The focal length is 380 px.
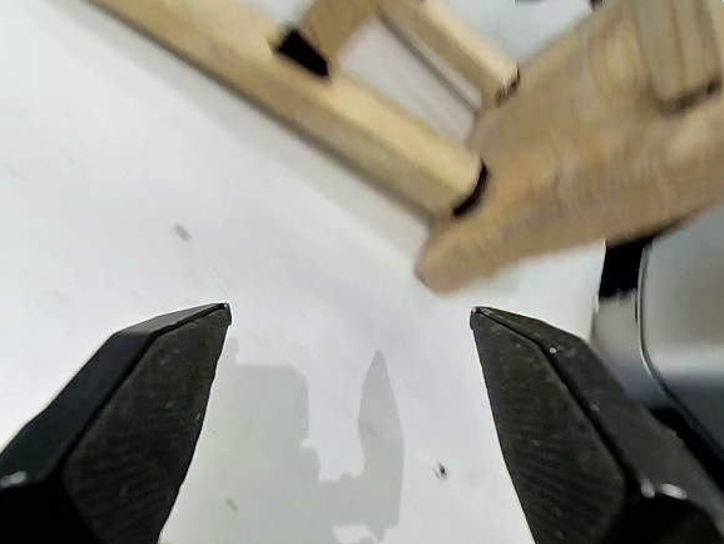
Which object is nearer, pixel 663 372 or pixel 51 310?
pixel 51 310

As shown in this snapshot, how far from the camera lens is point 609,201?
132 mm

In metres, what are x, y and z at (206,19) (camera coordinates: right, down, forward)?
(-0.065, -0.105, 0.165)

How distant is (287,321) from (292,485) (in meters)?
0.060

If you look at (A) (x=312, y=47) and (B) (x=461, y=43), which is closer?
(A) (x=312, y=47)

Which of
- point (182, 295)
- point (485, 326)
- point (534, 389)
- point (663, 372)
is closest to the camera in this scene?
point (534, 389)

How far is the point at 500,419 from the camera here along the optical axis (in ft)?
0.272

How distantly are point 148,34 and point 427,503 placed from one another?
0.764ft

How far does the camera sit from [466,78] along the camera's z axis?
0.287 meters

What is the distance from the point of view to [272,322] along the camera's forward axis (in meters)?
0.148

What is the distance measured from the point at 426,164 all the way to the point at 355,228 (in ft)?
0.149

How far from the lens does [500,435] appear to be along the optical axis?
8.3cm

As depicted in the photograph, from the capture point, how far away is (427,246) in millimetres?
208

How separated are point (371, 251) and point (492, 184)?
2.66 inches

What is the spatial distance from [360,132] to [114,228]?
10.9 cm

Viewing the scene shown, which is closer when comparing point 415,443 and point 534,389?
point 534,389

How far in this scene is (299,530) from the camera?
0.124 m

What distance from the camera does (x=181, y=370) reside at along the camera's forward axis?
0.248 ft

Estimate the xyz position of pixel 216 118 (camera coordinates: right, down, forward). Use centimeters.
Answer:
(-6.4, -6.7, 17.3)

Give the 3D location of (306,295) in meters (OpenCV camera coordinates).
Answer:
(-0.024, 0.010, 0.160)

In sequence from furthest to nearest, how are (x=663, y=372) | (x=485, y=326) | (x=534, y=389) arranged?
(x=663, y=372)
(x=485, y=326)
(x=534, y=389)

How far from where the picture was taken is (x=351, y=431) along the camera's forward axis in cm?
14.7

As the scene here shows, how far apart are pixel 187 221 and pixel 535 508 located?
0.142 metres
